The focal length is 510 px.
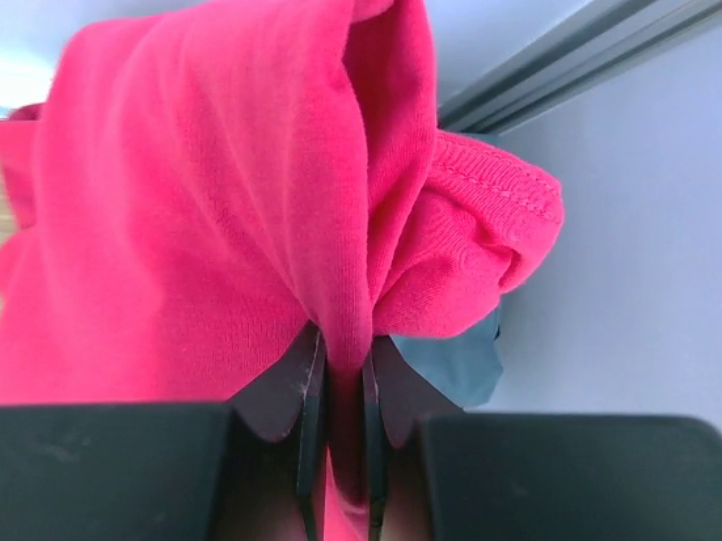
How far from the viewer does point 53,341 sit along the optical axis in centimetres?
18.6

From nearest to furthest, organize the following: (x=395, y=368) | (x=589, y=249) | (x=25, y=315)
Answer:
(x=395, y=368)
(x=25, y=315)
(x=589, y=249)

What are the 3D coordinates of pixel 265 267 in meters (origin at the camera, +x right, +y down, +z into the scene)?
(-0.025, -0.001, 0.131)

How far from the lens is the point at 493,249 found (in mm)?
133

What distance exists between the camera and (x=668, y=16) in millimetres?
233

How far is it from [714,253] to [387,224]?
186mm

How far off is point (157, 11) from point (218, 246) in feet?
0.55

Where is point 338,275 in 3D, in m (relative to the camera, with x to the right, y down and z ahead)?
(-0.005, 0.001, 0.103)

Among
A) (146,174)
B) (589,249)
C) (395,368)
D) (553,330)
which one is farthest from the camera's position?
(553,330)

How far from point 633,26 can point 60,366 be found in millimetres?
291

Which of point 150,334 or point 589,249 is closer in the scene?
point 150,334

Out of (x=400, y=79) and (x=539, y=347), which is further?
(x=539, y=347)

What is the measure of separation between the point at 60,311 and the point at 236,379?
8.5 cm

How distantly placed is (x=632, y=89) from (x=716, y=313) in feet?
0.40

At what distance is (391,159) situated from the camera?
116 mm

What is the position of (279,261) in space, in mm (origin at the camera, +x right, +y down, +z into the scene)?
(-19, -2, 119)

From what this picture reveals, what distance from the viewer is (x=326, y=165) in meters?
0.10

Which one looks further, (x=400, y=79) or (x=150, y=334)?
(x=150, y=334)

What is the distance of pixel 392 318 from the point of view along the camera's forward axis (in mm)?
129

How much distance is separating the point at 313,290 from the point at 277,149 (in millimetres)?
30

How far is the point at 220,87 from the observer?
118mm

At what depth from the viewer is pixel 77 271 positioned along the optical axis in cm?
17.5

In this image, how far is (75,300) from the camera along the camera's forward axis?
0.18 m
